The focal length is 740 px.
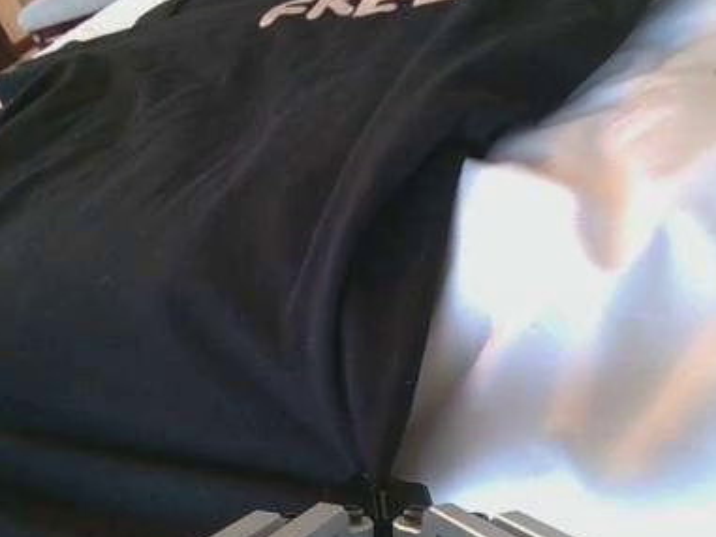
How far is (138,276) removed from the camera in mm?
269

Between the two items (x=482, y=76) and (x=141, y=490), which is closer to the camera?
(x=141, y=490)

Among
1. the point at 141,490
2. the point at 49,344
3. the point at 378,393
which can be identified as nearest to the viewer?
the point at 378,393

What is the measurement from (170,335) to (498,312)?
0.11 metres

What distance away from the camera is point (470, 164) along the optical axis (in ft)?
0.86

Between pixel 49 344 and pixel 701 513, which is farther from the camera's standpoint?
pixel 49 344

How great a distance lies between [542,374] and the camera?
196 mm

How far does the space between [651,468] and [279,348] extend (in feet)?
0.37

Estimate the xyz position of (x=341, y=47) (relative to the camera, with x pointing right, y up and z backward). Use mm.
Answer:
(-10, 117, -403)

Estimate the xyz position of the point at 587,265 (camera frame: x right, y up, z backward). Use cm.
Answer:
(6.2, 0.0, -20.4)

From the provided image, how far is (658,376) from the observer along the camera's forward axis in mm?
182

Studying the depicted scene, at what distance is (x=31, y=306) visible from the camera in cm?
28.2

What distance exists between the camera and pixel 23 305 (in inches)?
11.20

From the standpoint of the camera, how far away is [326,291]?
22.6cm

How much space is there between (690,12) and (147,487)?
0.31 m

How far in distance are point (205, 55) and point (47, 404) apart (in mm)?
275

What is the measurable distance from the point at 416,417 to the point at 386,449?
0.02 m

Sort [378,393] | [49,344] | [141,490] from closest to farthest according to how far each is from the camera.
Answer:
[378,393] → [141,490] → [49,344]

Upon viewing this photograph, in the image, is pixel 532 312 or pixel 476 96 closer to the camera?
pixel 532 312

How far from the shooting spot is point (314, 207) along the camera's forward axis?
272 millimetres

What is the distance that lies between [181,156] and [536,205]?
7.56 inches

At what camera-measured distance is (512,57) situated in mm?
305

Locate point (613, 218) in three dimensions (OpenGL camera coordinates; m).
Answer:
(0.072, 0.014, -0.211)
